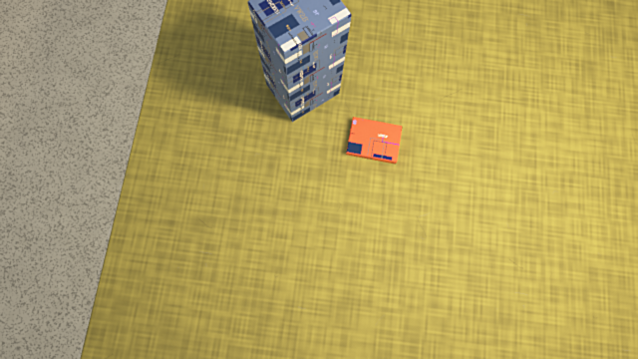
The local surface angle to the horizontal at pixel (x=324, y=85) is 90 deg.
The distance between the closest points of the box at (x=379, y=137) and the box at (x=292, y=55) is 3 cm.
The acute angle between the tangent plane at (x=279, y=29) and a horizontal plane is 0 deg.
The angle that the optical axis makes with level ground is 77 deg.
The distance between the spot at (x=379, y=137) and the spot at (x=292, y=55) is 16 cm.
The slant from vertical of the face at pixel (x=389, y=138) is 90 deg.
